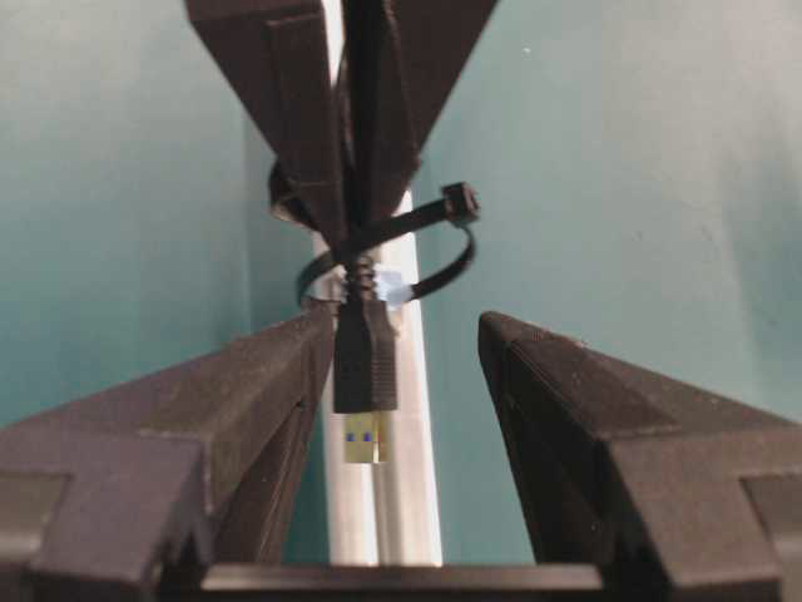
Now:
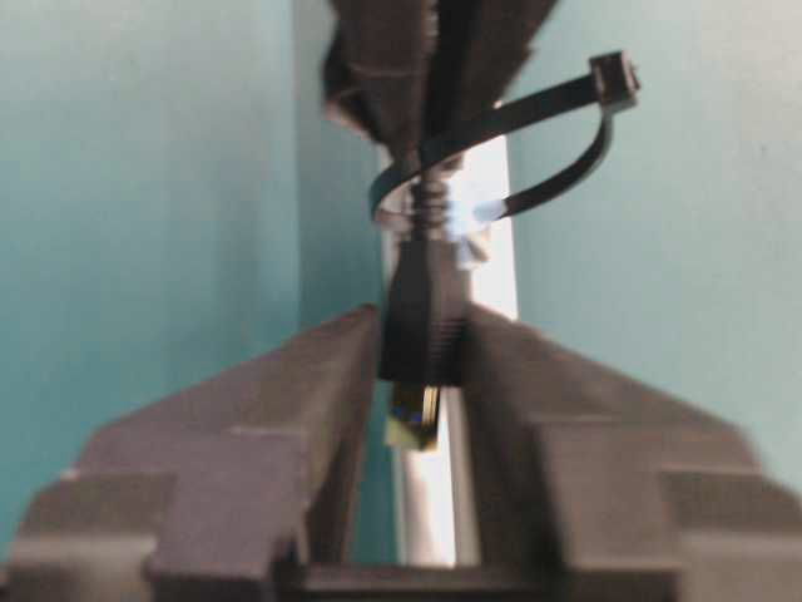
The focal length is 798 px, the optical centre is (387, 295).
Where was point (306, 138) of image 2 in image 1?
[257, 236]
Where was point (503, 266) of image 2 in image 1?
[414, 340]
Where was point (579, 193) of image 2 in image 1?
[486, 277]
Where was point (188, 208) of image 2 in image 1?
[158, 296]
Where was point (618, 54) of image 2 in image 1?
[461, 184]
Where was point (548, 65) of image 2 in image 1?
[459, 172]
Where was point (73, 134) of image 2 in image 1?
[62, 236]
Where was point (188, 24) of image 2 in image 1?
[159, 143]
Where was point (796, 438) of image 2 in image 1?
hidden
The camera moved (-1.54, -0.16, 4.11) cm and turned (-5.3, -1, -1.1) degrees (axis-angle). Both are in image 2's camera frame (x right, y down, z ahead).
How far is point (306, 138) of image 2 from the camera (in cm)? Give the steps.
Match in image 1: (257, 236)
Lens distortion: small
Without the rotation = (257, 236) rotated by (5.3, 1, 1.1) degrees = (272, 159)
Shift in x = 272 - 306 = -34 px
Pixels from centre = 272 - 387 = -115 px
Depth = (focal length * move right - pixels from centre * move ahead) / shift = (798 * (-1.54) - (-115) * 4.11) / (-34) = (-1228.92 - (-472.65)) / (-34) = -756.27 / (-34) = 22.2 cm
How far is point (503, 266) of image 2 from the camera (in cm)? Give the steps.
Match in image 1: (414, 340)
Lens distortion: small
Without the rotation = (414, 340) rotated by (5.3, 1, 1.1) degrees = (428, 267)
Shift in x = 428 - 503 = -75 px
Pixels from centre = 428 - 387 = 41 px
Depth = (focal length * move right - pixels from centre * move ahead) / shift = (798 * (-1.54) - 41 * 4.11) / (-75) = (-1228.92 - 168.51) / (-75) = -1397.43 / (-75) = 18.6 cm
